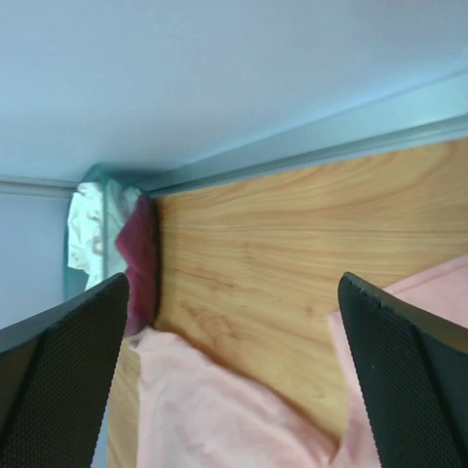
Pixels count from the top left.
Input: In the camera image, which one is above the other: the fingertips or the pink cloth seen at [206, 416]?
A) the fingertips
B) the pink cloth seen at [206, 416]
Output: A)
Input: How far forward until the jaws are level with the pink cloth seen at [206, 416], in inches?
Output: 0.9 inches
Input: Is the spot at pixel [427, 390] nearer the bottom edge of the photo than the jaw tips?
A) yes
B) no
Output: A)
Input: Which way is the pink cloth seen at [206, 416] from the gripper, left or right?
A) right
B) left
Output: B)
